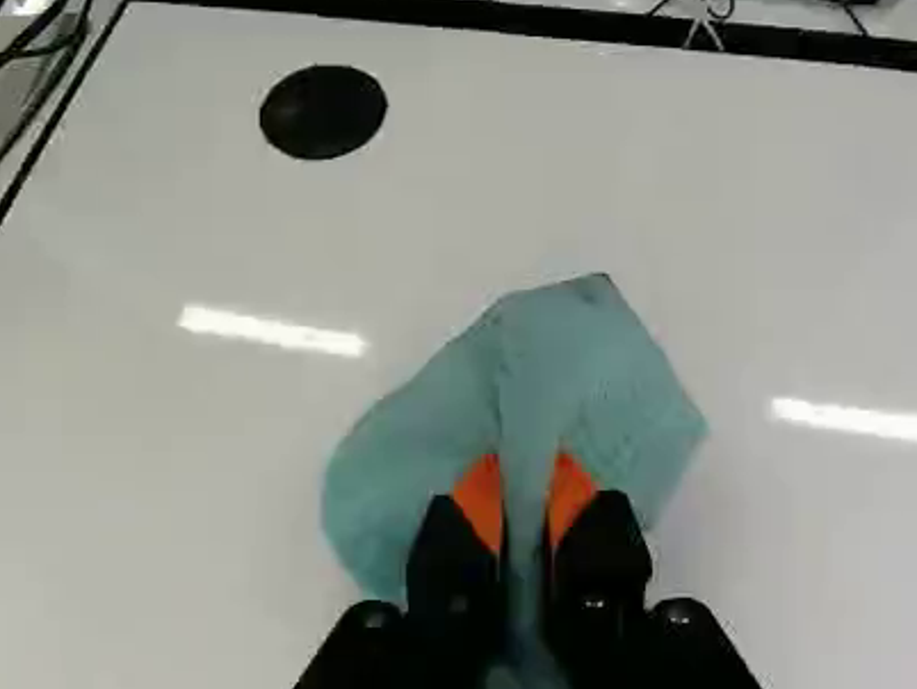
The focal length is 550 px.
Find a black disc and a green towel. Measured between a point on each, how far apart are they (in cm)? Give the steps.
Black disc: pixel (325, 112), depth ≈ 38.0 cm
Green towel: pixel (557, 368), depth ≈ 16.2 cm
Gap across the image ≈ 23.5 cm
Depth gap = 38.0 − 16.2 = 21.8 cm
Total distance = √(gap across the image² + depth gap²) = √(23.5² + 21.8²) = 32.1 cm
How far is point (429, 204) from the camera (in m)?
0.35
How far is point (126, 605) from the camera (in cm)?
25.2
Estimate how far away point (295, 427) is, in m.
0.29
